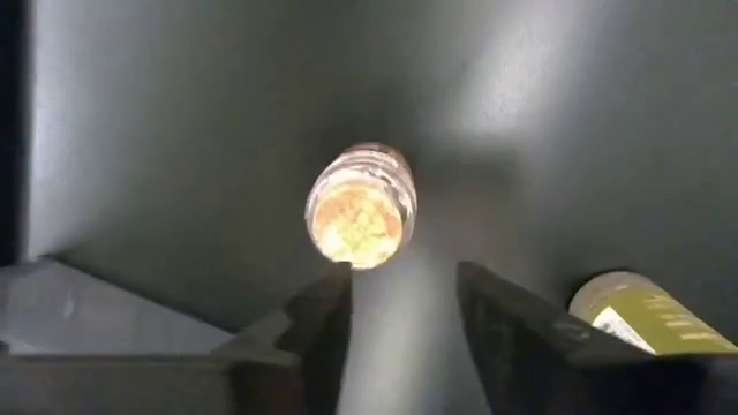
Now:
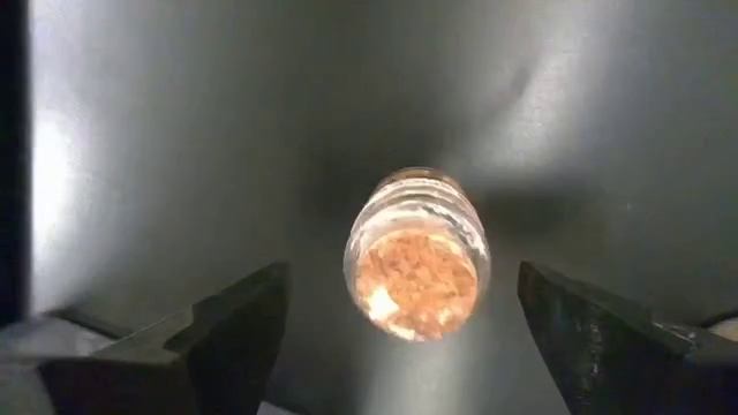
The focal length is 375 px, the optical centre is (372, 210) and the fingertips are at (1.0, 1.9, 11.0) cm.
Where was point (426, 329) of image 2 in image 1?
[363, 259]
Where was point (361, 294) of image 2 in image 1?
[317, 232]
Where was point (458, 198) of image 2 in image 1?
[396, 166]
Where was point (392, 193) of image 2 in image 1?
[346, 159]
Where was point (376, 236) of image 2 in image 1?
[331, 189]
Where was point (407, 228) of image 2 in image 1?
[353, 184]
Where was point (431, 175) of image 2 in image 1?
[379, 149]
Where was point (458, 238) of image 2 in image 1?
[390, 194]
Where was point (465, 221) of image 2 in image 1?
[398, 184]
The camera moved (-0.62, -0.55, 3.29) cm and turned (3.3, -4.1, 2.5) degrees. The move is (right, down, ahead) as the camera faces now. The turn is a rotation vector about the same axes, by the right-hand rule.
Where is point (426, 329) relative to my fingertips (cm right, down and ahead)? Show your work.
In image 1: (363, 259)
Lens distortion: small
With the camera's turn undone = (363, 259) rotated by (-3.3, 4.1, -2.5) degrees = (393, 281)
Parallax in y = 281 - 329 = -48 px
Pixels from centre = 281 - 210 = 71 px
Depth = (focal length * move down - pixels from centre * move ahead) / parallax = (375 * (-0.55) - 71 * 3.29) / (-48) = (-206.25 - 233.59) / (-48) = -439.84 / (-48) = 9.2 cm
Right of the camera = (x - centre x) * depth / focal length = (426 - 372) * 9.2 / 375 = 1.3 cm
Down from the camera = (y - centre y) * depth / focal length = (329 - 210) * 9.2 / 375 = 2.9 cm
From the fingertips = (right, down, depth) - fingertips = (1.3, 2.9, 9.2) - (1.0, 1.9, 11.0) = (0.3, 1.0, -1.8) cm
Would the fingertips close on that exact spot? yes
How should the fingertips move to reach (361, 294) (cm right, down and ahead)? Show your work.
In image 1: (317, 232)
Lens distortion: small
With the camera's turn undone = (317, 232) rotated by (-3.3, 4.1, -2.5) degrees = (345, 255)
Parallax in y = 255 - 294 = -39 px
Pixels from centre = 255 - 210 = 45 px
Depth = (focal length * move down - pixels from centre * move ahead) / parallax = (375 * (-0.55) - 45 * 3.29) / (-39) = (-206.25 - 148.05) / (-39) = -354.3 / (-39) = 9.1 cm
Right of the camera = (x - centre x) * depth / focal length = (361 - 372) * 9.1 / 375 = -0.3 cm
Down from the camera = (y - centre y) * depth / focal length = (294 - 210) * 9.1 / 375 = 2.0 cm
From the fingertips = (right, down, depth) - fingertips = (-0.3, 2.0, 9.1) - (1.0, 1.9, 11.0) = (-1.3, 0.1, -1.9) cm
Would the fingertips close on that exact spot? yes
